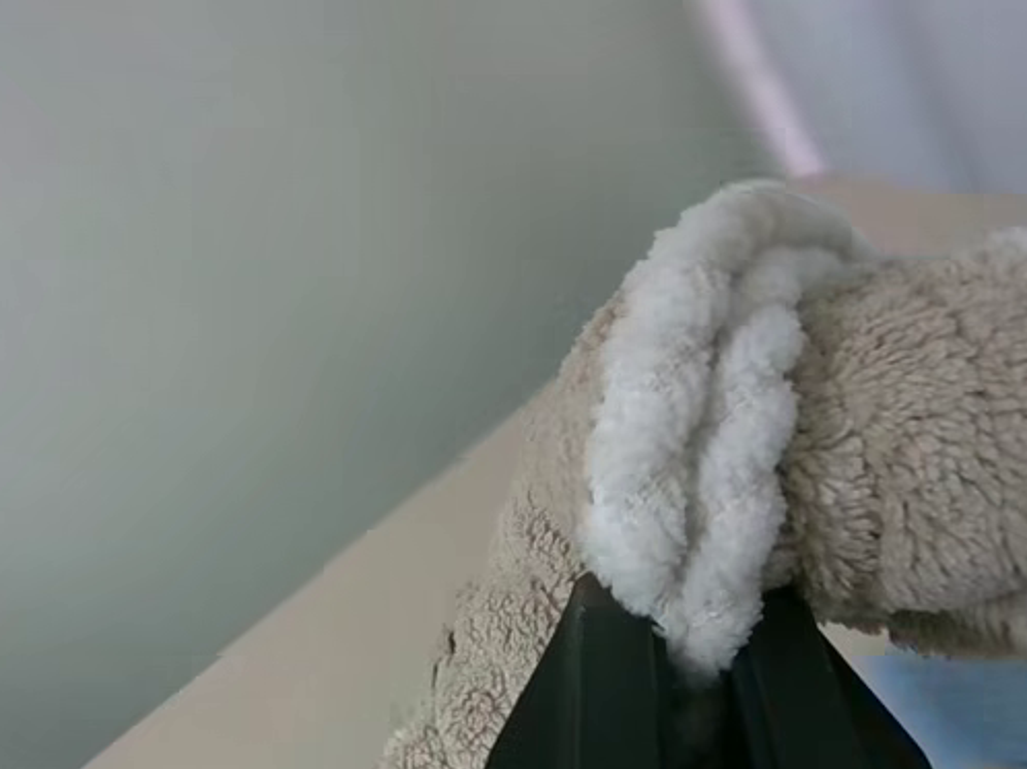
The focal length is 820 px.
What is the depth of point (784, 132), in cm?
76.1
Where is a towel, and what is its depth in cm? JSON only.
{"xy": [980, 448], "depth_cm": 7.1}
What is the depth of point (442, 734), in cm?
10.4
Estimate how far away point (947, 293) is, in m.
0.082
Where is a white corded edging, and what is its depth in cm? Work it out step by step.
Pixel: (700, 407)
Endpoints: (605, 389), (787, 443)
Span in the image = sqrt((787 - 605)^2 + (443 - 389)^2) = 190 px
Actual span ≈ 1.7 cm
Distance from the camera = focal length * actual span / span in the image = 820 * 1.7 / 190 = 7.3 cm
